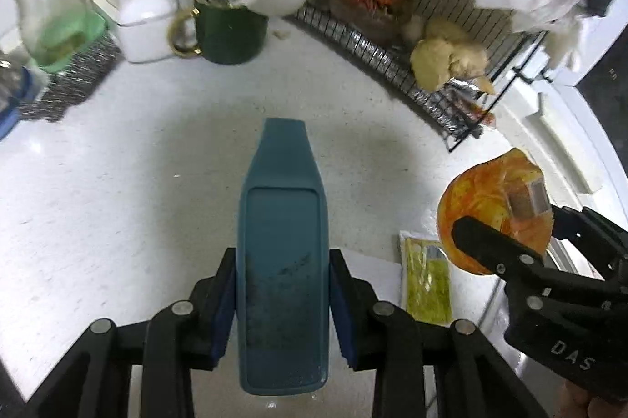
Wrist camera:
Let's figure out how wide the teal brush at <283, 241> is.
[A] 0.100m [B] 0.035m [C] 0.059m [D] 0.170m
B
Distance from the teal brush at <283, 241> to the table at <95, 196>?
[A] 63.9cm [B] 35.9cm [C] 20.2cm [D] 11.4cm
C
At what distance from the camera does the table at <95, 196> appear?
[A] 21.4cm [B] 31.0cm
A
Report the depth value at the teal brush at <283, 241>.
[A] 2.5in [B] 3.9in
B
